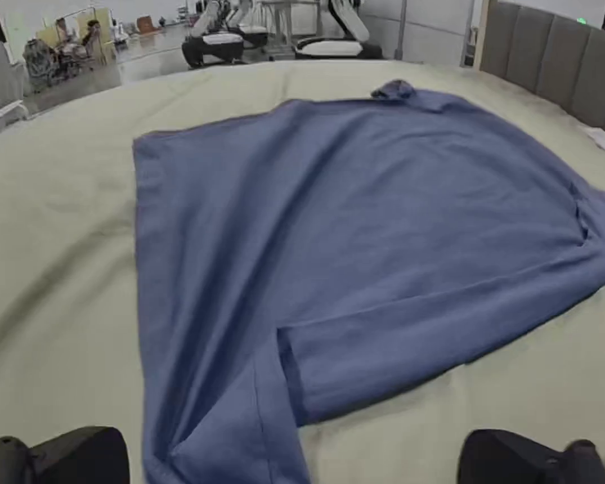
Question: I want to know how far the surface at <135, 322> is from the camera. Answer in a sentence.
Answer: It's roughly 18.2 centimeters from the lens.

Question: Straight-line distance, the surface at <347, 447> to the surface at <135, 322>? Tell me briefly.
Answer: About 14.8 centimeters.

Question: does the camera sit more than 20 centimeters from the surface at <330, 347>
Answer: No

